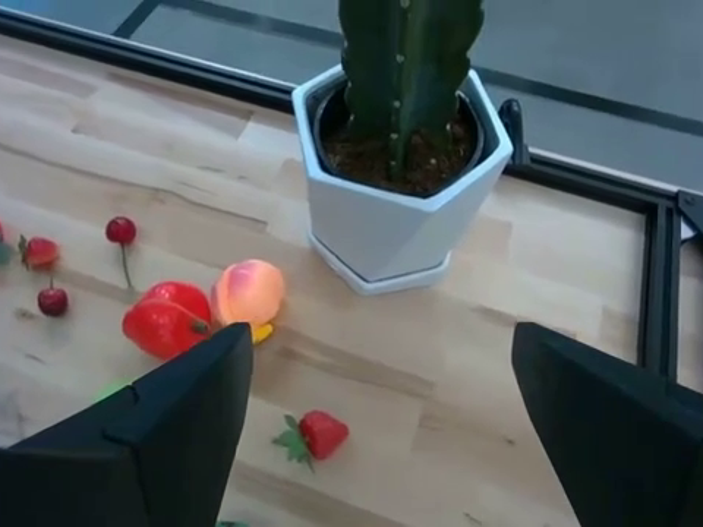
* **shallower of point column 85, row 309 and point column 690, row 57:** point column 85, row 309
* **distance point column 280, row 442 to point column 690, row 57 (cm):** 225.3
* **farther of point column 592, row 97 and point column 686, row 431:** point column 592, row 97
* **point column 280, row 442 depth (from camera) (cm):** 34.4
* **estimated depth of point column 390, row 442 (cm):** 34.9
* **point column 210, row 145 depth from viewpoint (cm):** 47.2
* **measured distance point column 85, row 309 to point column 686, row 431 (cm):** 42.2
